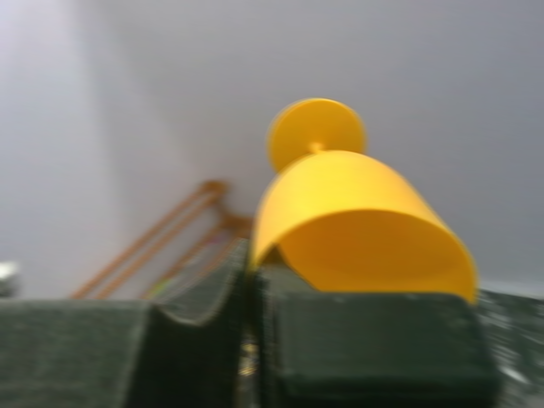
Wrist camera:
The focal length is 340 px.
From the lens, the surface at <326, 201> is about 12.5 centimetres away.
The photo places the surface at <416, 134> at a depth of 62.0 centimetres.
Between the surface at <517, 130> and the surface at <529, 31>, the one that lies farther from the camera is the surface at <517, 130>.
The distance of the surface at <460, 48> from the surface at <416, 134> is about 15.8 centimetres.
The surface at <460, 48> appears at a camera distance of 50.6 centimetres.
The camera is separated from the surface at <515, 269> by 67.4 centimetres.
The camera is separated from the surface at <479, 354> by 3.1 centimetres.
